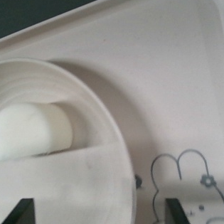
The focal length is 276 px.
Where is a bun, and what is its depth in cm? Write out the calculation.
Position in the image: (29, 131)
Opposite edges: (24, 103), (32, 155)
Size in the image = √((32 - 24)² + (155 - 103)²) = 53 px
Physical size ≈ 3.8 cm
Distance = focal length × physical size / size in the image = 276 × 3.8 / 53 = 19.8 cm
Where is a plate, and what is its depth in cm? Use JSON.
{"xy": [117, 150], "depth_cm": 21.2}
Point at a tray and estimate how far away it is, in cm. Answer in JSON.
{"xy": [202, 50], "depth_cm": 18.4}
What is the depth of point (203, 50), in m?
0.18
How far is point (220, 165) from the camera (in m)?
0.18
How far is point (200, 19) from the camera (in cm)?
18.4
